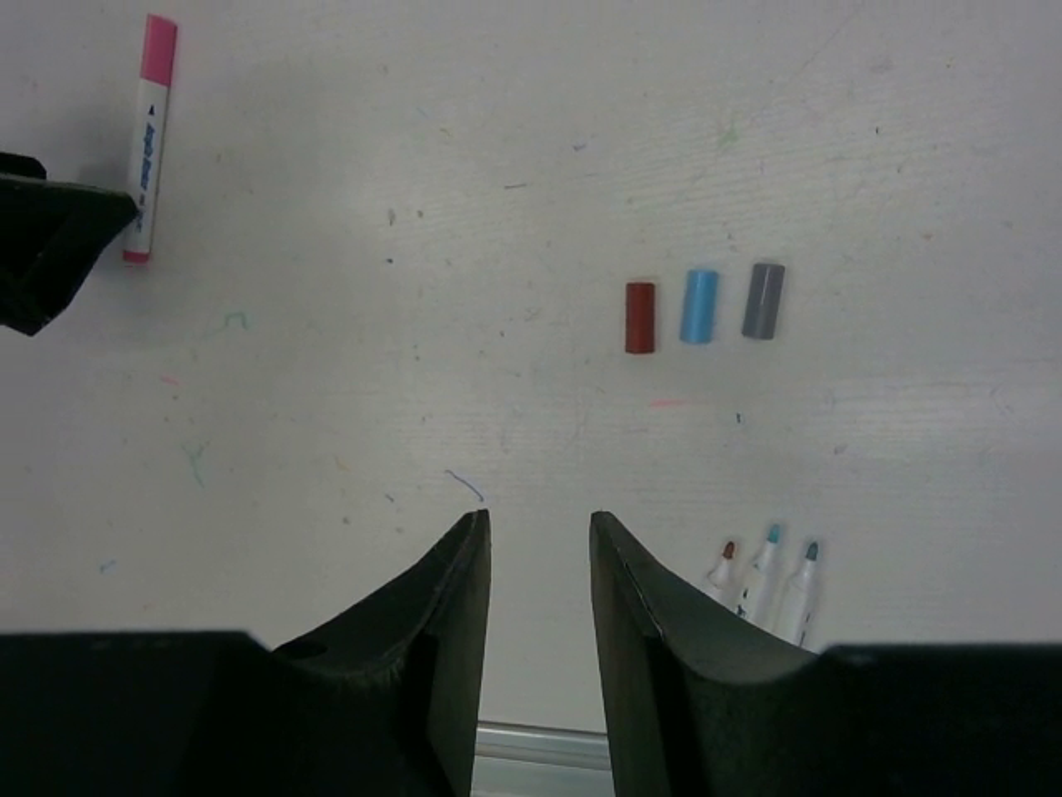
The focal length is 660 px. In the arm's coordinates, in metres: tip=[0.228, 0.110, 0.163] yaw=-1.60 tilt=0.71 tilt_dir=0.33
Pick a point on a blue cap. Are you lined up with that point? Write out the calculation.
Blue cap: at (701, 306)
Where the gripper would land if it went straight down: (641, 378)
Error right in the picture ≈ 0.025 m
Error up in the picture ≈ 0.033 m
Picture right, in the arm's axes = (cos(yaw), sin(yaw)) = (cos(-1.60), sin(-1.60)) = (-0.029, -1.000)
Picture up, in the arm's axes = (-sin(yaw), cos(yaw)) = (1.000, -0.029)
Move = error right × picture right + error up × picture up = 0.025 × (-0.029, -1.000) + 0.033 × (1.000, -0.029) = (0.032, -0.026) m
Target = tip + move = (0.228, 0.110) + (0.032, -0.026) = (0.260, 0.084) m
Distance to move = √(0.032² + (-0.026)²) = 0.041 m
Lined up (within 0.02 m)? 0.041 ≥ 0.02, so no
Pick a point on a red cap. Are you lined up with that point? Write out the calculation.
Red cap: at (641, 314)
Where the gripper would land if it went straight down: (641, 378)
Error right in the picture ≈ 0.000 m
Error up in the picture ≈ 0.029 m
Picture right, in the arm's axes = (cos(yaw), sin(yaw)) = (cos(-1.60), sin(-1.60)) = (-0.029, -1.000)
Picture up, in the arm's axes = (-sin(yaw), cos(yaw)) = (1.000, -0.029)
Move = error right × picture right + error up × picture up = 0.000 × (-0.029, -1.000) + 0.029 × (1.000, -0.029) = (0.029, -0.001) m
Target = tip + move = (0.228, 0.110) + (0.029, -0.001) = (0.257, 0.109) m
Distance to move = √(0.029² + (-0.001)²) = 0.029 m
Lined up (within 0.02 m)? 0.029 ≥ 0.02, so no
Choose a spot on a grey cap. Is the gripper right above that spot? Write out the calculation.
Grey cap: at (764, 301)
Where the gripper would land if it went straight down: (641, 378)
Error right in the picture ≈ 0.050 m
Error up in the picture ≈ 0.034 m
Picture right, in the arm's axes = (cos(yaw), sin(yaw)) = (cos(-1.60), sin(-1.60)) = (-0.029, -1.000)
Picture up, in the arm's axes = (-sin(yaw), cos(yaw)) = (1.000, -0.029)
Move = error right × picture right + error up × picture up = 0.050 × (-0.029, -1.000) + 0.034 × (1.000, -0.029) = (0.033, -0.051) m
Target = tip + move = (0.228, 0.110) + (0.033, -0.051) = (0.261, 0.059) m
Distance to move = √(0.033² + (-0.051)²) = 0.061 m
Lined up (within 0.02 m)? 0.061 ≥ 0.02, so no
